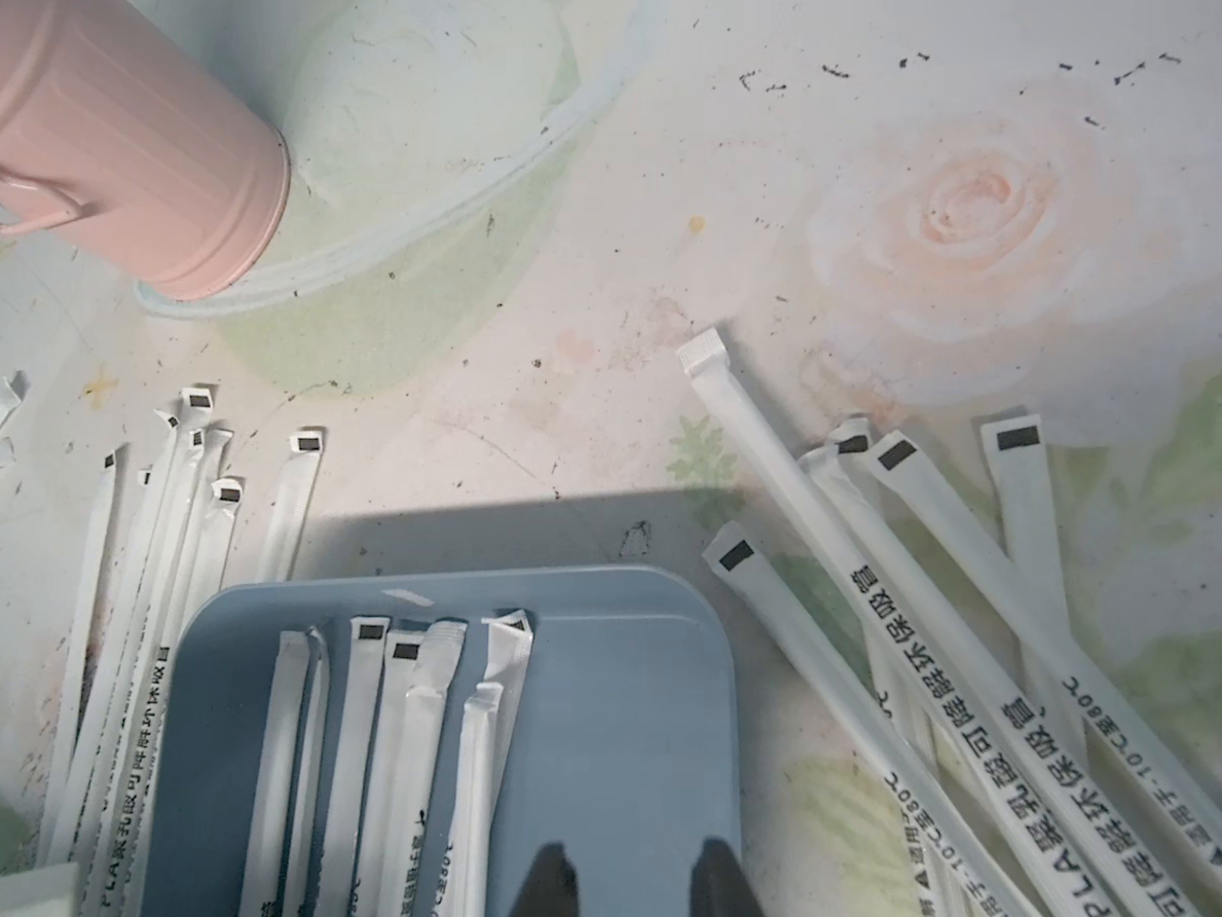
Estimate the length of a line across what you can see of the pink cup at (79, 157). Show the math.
True span ≈ 8.8 cm
Opposite edges: (30, 231), (163, 35)
Span in the image = sqrt((163 - 30)^2 + (231 - 35)^2) = 237 px
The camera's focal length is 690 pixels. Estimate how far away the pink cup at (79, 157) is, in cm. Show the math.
Distance = focal length * true span / span in the image = 690 * 8.8 / 237 = 25.6 cm
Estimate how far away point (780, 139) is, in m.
0.248
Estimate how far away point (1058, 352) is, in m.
0.202
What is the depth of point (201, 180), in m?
0.291
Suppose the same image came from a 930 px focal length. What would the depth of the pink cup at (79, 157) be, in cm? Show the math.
Distance = focal length * true span / span in the image = 930 * 8.8 / 237 = 34.5 cm
